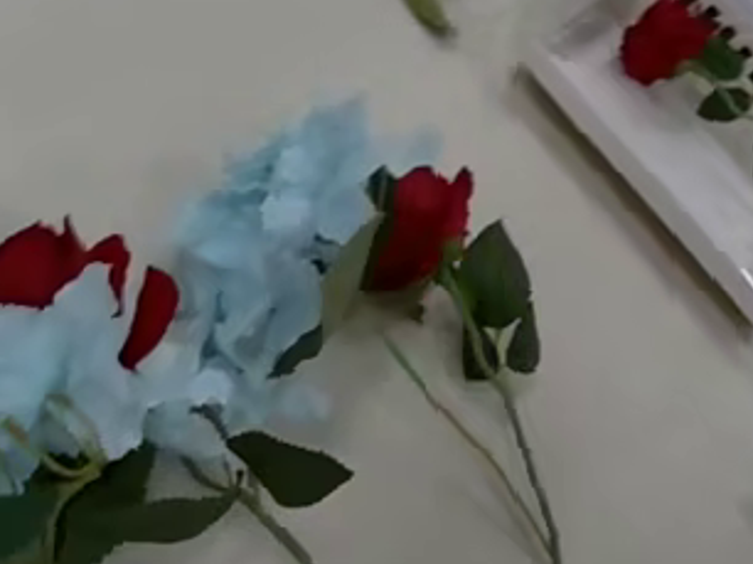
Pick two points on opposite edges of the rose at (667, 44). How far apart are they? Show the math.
Real size ≈ 5.7 cm
Edges: (640, 18), (687, 62)
Size in pixels = sqrt((687 - 640)^2 + (62 - 18)^2) = 64 px
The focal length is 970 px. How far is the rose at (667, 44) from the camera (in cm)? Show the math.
Depth = focal length * real size / size in pixels = 970 * 5.7 / 64 = 86.4 cm
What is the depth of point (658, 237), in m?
0.799
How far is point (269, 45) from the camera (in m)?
0.619
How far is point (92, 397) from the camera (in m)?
0.317
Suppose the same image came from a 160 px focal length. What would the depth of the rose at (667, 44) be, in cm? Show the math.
Depth = focal length * real size / size in pixels = 160 * 5.7 / 64 = 14.2 cm
